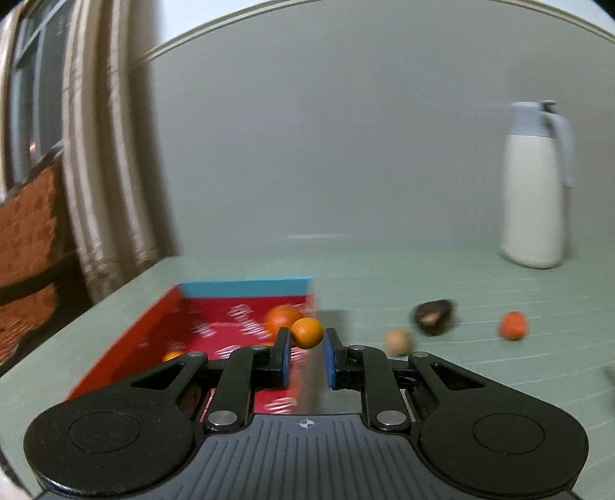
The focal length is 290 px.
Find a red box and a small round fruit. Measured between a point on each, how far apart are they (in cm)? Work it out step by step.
Red box: pixel (216, 318), depth ~ 33.4 cm
Small round fruit: pixel (306, 330), depth ~ 12.9 cm
Offset in the image plane ~ 11.5 cm
Depth offset = 33.4 - 12.9 = 20.5 cm
Straight-line distance = sqrt(offset in the image plane**2 + depth offset**2) = sqrt(11.5**2 + 20.5**2) = 23.5 cm
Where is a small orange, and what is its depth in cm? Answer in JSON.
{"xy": [513, 325], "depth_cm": 23.1}
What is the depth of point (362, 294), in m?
0.38
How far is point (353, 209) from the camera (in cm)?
54.2
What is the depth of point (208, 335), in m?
0.32
